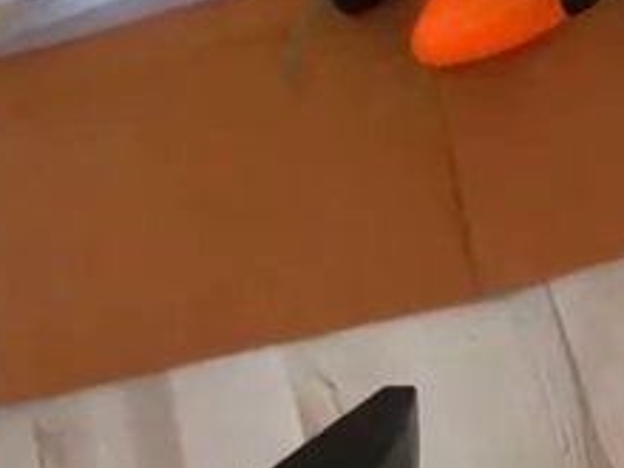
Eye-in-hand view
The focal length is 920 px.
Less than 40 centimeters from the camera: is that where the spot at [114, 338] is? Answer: Yes.
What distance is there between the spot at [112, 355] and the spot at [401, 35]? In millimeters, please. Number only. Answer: 150
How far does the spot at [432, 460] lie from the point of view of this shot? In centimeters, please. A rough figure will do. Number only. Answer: 30
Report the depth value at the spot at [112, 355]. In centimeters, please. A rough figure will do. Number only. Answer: 34
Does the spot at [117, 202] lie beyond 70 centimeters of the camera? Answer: No.
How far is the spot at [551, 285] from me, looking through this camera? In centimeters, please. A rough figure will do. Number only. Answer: 30
